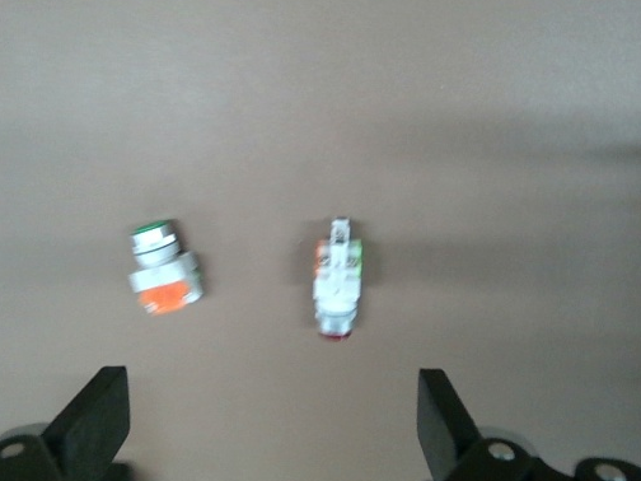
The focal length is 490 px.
Question: What would you say the width of the red button is?
Answer: Approximately 1.2 inches.

Question: So how long's the red button?
Answer: It measures roughly 3.3 inches.

Question: Find the distance between the red button and the camera.
Answer: 13.0 inches from the camera.

